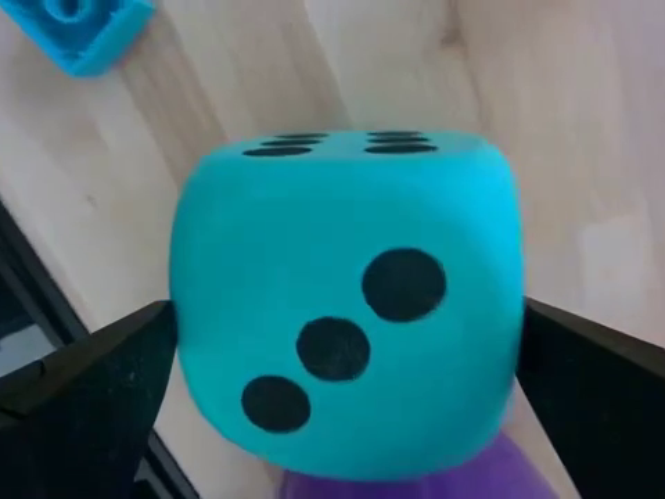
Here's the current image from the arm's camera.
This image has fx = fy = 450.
(1) To place the teal die at the blue block at 76,27, which direction across the image would it travel, left or right?
Solution: Left.
(2) Would a 2.1 cm forward shift leave the gripper's fingertips beyond the blue block at 76,27? Answer yes or no.
Solution: No.
(3) The blue block at 76,27 is the goal; which way does the teal die move relative to the camera: farther or closer?
Solution: Farther.
(4) Does the blue block at 76,27 need to move down or up in the image so that it reaches the teal die?
Solution: Down.
